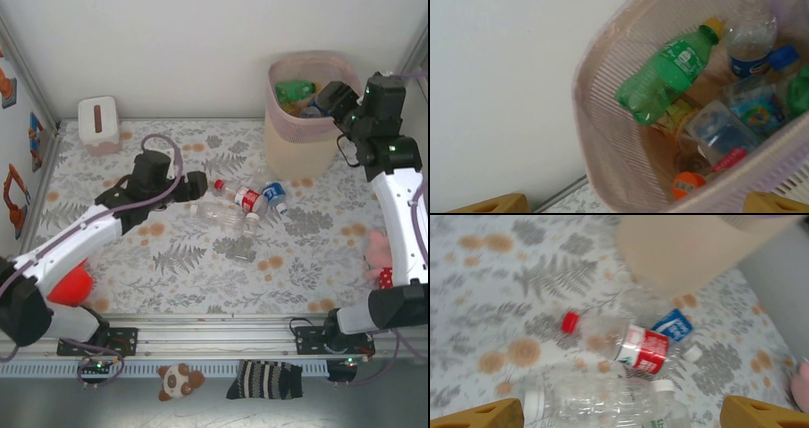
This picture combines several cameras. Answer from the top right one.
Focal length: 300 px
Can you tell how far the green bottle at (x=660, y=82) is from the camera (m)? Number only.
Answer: 0.353
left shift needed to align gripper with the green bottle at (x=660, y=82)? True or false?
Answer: False
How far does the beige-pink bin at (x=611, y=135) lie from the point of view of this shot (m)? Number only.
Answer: 0.333
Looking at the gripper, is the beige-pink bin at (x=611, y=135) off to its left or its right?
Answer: left
